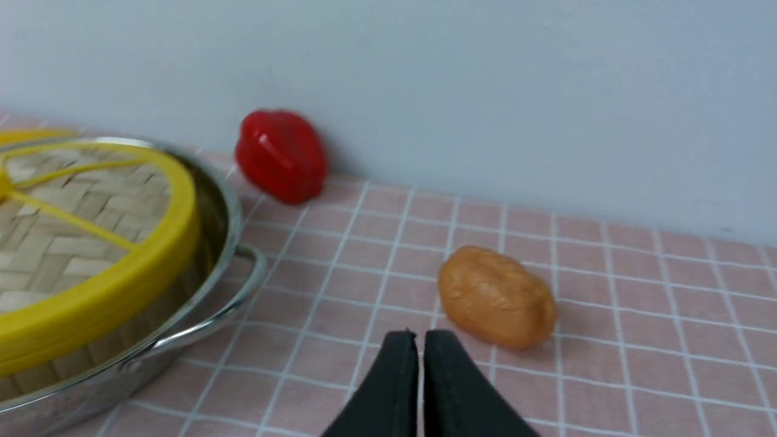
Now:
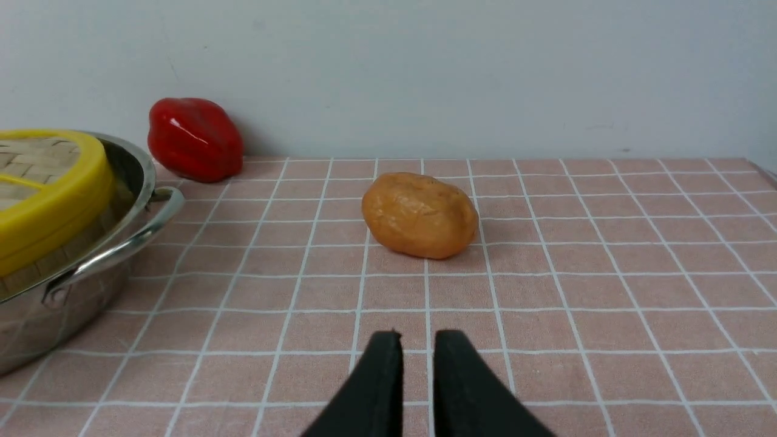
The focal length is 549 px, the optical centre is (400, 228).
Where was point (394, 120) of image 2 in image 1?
[481, 163]
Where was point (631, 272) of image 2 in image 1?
[710, 399]
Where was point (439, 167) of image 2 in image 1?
[520, 220]
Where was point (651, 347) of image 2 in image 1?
out of view
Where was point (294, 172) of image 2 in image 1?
[371, 203]
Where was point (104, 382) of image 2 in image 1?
out of view
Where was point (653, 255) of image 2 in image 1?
[740, 382]
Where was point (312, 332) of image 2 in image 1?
hidden
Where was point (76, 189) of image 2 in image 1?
[162, 255]
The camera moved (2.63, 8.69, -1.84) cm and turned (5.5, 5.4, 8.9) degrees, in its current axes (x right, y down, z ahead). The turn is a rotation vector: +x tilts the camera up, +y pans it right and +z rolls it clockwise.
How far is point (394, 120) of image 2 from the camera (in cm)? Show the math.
Match in image 1: (481, 163)
Lens distortion: small
With the camera's turn undone = (481, 163) rotated by (-5.5, -5.4, -8.9) degrees = (422, 209)
Parallax in y = 209 - 120 = 89 px
Pixels from centre = 209 - 228 = -19 px
Depth = (focal length × move down - pixels from centre × move ahead) / parallax = (549 × 8.69 - (-19) × (-1.84)) / 89 = (4770.81 - 34.96) / 89 = 4735.85 / 89 = 53.2 cm
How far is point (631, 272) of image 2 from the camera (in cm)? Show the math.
Match in image 1: (710, 399)
Lens distortion: small
With the camera's turn undone = (710, 399) rotated by (-5.5, -5.4, -8.9) degrees = (679, 402)
Parallax in y = 402 - 272 = 130 px
Pixels from centre = 402 - 228 = 174 px
Depth = (focal length × move down - pixels from centre × move ahead) / parallax = (549 × 8.69 - 174 × (-1.84)) / 130 = (4770.81 - (-320.16)) / 130 = 5090.97 / 130 = 39.2 cm
